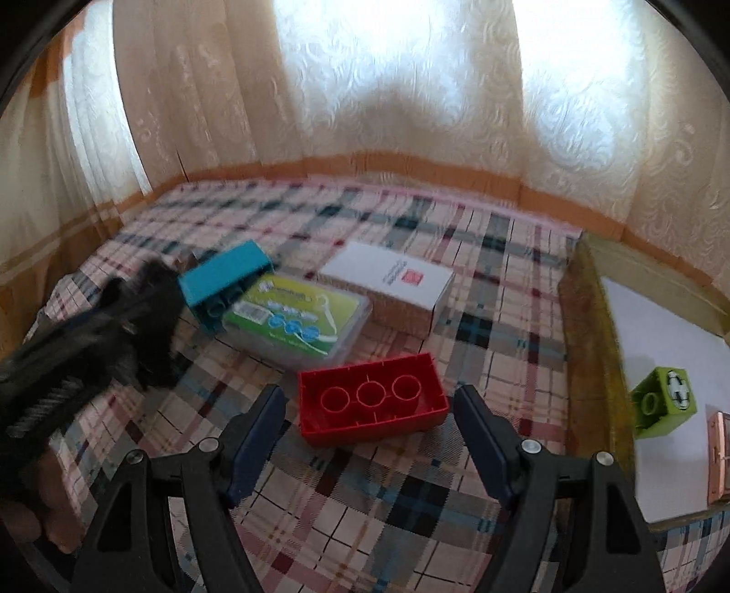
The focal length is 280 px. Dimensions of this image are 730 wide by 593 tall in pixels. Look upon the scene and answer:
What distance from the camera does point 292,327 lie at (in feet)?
0.463

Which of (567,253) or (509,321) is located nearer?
(509,321)

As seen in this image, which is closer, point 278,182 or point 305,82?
point 305,82

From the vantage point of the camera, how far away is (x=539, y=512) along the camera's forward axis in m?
0.041

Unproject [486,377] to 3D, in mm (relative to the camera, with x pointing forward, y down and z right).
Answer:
(143, 35, 65)

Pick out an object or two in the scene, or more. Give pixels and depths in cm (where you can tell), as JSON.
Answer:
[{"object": "clip", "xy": [151, 295], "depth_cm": 10.6}, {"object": "green label", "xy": [295, 319], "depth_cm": 14.5}, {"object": "blue brick", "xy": [223, 278], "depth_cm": 16.5}, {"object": "red toy brick", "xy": [372, 401], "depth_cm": 12.4}, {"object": "green cube", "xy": [664, 401]}, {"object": "white carton", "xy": [393, 282], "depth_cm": 16.1}]

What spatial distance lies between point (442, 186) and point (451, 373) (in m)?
0.243

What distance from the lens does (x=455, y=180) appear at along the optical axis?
0.287m

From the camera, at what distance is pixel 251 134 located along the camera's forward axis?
0.327 m

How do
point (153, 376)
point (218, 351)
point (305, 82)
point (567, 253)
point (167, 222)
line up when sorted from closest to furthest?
1. point (153, 376)
2. point (218, 351)
3. point (567, 253)
4. point (305, 82)
5. point (167, 222)

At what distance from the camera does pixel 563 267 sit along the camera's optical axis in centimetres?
20.5

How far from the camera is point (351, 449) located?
0.398 ft

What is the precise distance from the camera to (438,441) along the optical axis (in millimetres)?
121

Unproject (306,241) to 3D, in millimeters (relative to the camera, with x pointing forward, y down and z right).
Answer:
(244, -66, -55)

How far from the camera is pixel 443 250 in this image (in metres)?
0.224

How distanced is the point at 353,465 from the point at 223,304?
0.408ft

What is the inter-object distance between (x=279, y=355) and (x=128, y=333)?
0.266 feet

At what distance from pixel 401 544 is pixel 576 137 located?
0.345 metres
